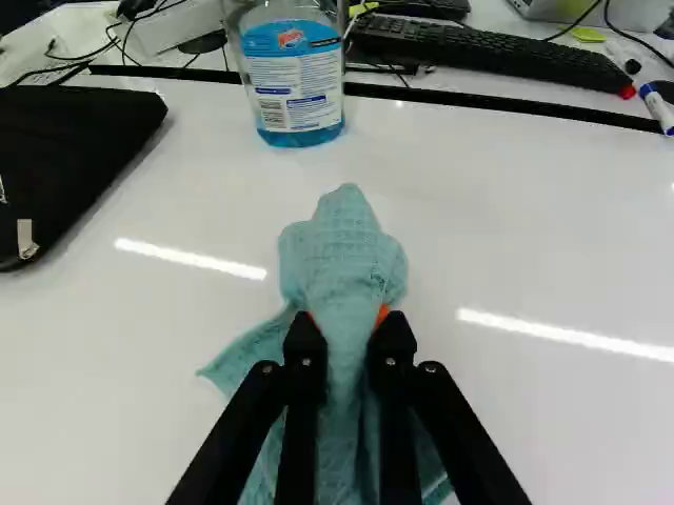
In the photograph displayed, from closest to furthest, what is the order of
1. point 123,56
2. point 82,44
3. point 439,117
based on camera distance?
point 439,117 → point 123,56 → point 82,44

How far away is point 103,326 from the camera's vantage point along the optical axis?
202 millimetres

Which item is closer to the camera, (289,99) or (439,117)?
(289,99)

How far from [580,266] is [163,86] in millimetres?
609

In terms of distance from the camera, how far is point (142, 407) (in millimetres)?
173

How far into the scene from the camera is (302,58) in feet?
0.782

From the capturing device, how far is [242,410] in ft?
0.338

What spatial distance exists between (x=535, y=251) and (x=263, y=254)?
25.9 centimetres

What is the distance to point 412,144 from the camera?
31.9cm

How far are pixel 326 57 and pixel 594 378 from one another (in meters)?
0.359

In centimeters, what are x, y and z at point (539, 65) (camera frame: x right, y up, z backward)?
(29.7, 30.3, -37.7)

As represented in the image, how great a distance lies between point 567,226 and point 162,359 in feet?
1.269

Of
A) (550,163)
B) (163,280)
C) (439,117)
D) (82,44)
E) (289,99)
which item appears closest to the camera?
(163,280)

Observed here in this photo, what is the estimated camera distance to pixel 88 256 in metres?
0.236

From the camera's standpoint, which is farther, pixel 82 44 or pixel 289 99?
pixel 82 44

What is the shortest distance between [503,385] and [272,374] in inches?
6.48

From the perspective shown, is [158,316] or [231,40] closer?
[158,316]

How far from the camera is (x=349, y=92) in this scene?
393 millimetres

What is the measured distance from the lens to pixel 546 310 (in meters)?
0.208

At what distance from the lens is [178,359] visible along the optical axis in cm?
19.0

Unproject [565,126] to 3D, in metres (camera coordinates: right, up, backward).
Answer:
(0.301, 0.187, -0.340)

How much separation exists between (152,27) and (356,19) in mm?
355

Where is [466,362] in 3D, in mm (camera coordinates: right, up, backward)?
(89, -76, -188)
